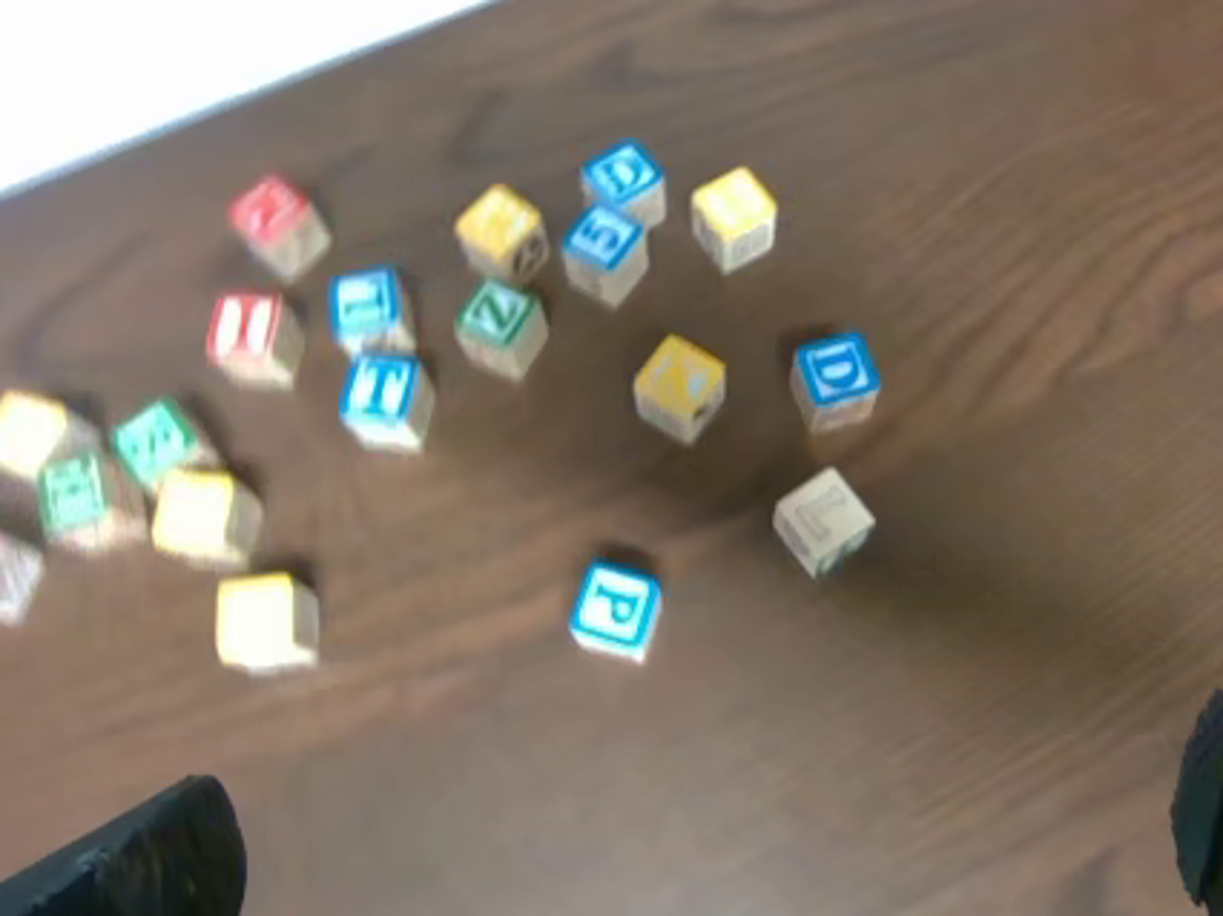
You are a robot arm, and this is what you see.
Is a small rightward camera yaw a good way to centre the blue-faced cube at (391, 389)?
Answer:
no
If the goal is to get the blue-faced cube at (391, 389) farther from the photo's vertical midline, should I tap its left or right side?
Answer:
right
Suppose the photo is turned upside down. Does the block at (277, 216) end up nearer the top than the blue-faced cube at (391, 389)?
Answer:
no
